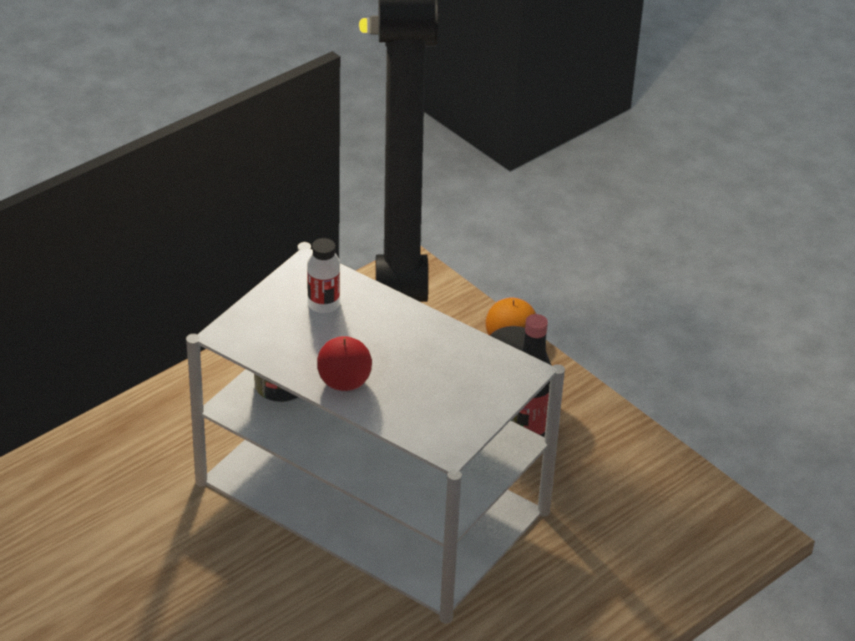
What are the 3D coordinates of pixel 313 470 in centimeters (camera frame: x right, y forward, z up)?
(-15.0, 268.0, -19.7)

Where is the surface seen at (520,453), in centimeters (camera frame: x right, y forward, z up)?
(12.4, 271.6, -17.7)

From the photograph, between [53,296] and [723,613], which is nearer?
[723,613]

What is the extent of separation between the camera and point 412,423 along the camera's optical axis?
2564 mm

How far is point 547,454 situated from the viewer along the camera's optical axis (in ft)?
8.994

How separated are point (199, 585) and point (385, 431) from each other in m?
0.363

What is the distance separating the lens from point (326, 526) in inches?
109.61

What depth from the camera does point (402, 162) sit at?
281.7cm

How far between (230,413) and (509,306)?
502 mm

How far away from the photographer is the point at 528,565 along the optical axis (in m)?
2.751

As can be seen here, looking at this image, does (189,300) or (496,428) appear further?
(189,300)

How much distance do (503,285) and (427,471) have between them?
1488mm

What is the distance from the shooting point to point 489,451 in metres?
2.716

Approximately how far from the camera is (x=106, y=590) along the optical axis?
2.693 m

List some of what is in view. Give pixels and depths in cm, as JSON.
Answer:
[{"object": "bottle", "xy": [323, 277], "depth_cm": 267.6}]

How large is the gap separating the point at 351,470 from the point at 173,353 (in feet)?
2.404

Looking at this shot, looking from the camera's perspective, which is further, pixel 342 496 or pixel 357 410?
pixel 342 496

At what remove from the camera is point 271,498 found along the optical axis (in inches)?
111.00
